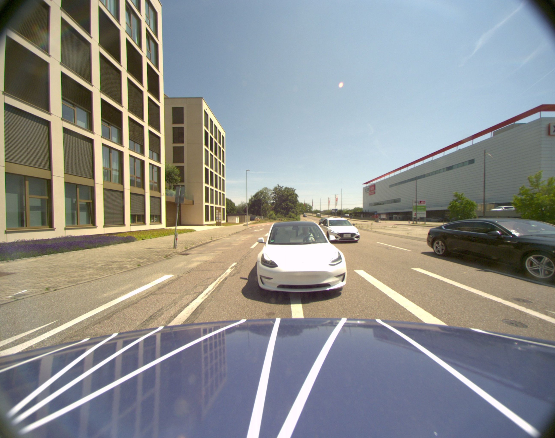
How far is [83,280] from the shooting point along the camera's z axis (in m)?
5.84

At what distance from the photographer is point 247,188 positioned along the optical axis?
35.0 metres

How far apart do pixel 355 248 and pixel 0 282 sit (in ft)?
40.7

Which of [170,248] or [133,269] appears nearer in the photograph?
[133,269]

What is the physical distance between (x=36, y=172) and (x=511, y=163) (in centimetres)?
9465

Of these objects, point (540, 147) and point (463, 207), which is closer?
point (463, 207)

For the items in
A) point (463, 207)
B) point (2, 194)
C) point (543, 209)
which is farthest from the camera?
point (463, 207)

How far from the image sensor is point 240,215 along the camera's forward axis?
6073cm

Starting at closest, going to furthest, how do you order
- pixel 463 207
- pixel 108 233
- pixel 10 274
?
pixel 10 274 < pixel 108 233 < pixel 463 207

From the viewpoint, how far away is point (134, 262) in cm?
826

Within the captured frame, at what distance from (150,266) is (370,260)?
27.9 ft

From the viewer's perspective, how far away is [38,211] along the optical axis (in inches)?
460

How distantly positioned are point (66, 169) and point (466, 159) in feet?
337

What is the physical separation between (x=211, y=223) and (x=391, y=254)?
3558cm

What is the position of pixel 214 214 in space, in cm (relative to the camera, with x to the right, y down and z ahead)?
(-1339, -137, 4062)

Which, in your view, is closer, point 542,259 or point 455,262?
point 542,259

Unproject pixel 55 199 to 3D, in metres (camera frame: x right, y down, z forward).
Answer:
(-13.79, -1.37, 12.06)

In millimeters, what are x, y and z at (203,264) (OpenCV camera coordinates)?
(-2955, 1708, 7699)

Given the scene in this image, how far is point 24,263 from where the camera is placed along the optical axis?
752cm

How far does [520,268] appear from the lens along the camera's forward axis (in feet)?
15.2

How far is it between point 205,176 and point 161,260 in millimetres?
30051

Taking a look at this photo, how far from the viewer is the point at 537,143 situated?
2009 inches

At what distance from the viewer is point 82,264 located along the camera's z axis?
7.57 metres
